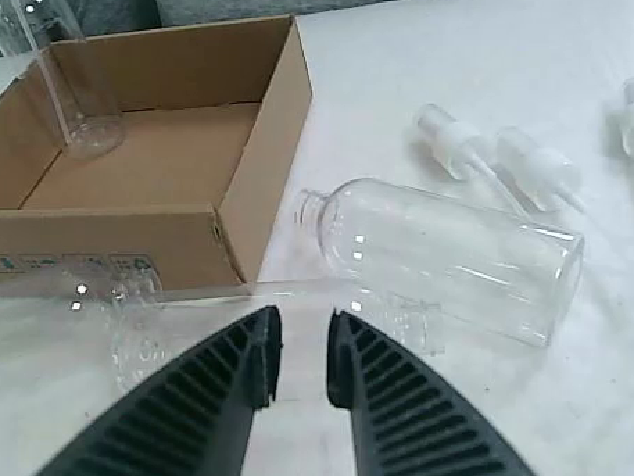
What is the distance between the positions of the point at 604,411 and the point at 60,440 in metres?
0.194

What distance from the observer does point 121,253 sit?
0.894ft

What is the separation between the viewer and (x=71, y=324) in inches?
10.99

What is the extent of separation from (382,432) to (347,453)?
0.116 meters

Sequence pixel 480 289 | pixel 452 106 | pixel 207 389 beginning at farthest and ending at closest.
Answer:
pixel 452 106, pixel 480 289, pixel 207 389

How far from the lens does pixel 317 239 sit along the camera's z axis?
29.7 cm

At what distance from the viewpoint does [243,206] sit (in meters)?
0.270

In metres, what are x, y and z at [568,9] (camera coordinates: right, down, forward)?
(0.171, -0.156, 0.423)

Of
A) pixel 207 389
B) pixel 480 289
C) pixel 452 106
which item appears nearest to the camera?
pixel 207 389

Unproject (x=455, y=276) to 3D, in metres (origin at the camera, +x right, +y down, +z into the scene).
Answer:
(0.055, 0.015, 0.249)

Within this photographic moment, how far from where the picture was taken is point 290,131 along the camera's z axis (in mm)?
343

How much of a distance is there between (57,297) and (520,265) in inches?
8.06

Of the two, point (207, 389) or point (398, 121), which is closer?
point (207, 389)

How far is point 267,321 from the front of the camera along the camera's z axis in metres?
0.132

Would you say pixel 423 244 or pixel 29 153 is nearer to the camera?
pixel 423 244

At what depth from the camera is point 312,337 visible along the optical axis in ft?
0.793

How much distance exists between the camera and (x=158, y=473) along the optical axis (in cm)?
8.6

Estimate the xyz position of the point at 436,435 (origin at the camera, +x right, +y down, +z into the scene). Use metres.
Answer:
(0.018, 0.030, 0.098)

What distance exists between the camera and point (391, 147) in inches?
13.66

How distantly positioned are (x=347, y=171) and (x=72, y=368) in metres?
0.166

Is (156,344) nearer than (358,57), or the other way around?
(156,344)

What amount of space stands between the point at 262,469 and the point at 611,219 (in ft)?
0.563

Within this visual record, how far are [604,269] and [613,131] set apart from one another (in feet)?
0.357
